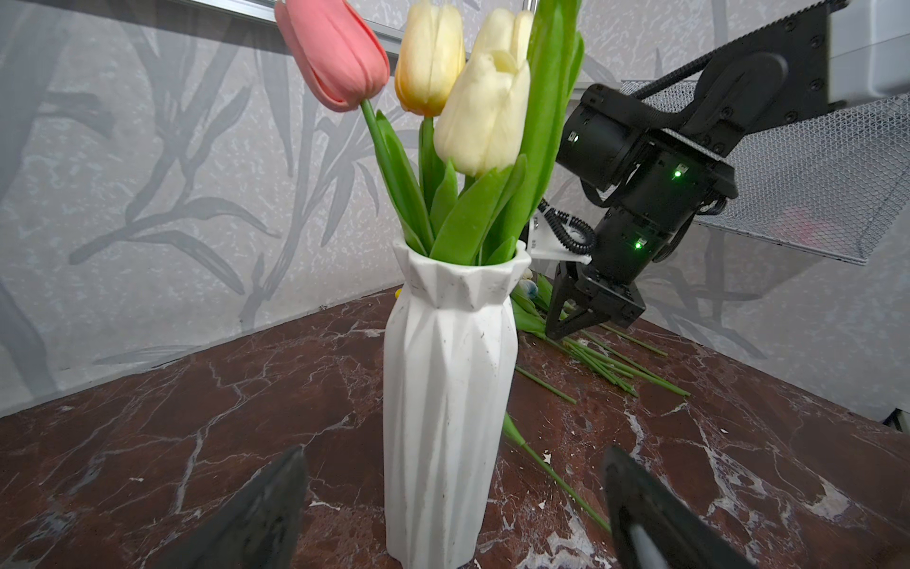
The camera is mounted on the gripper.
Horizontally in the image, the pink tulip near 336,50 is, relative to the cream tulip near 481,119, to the left.
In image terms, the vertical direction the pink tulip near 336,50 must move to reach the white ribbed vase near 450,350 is down.
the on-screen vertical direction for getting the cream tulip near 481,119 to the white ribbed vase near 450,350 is down
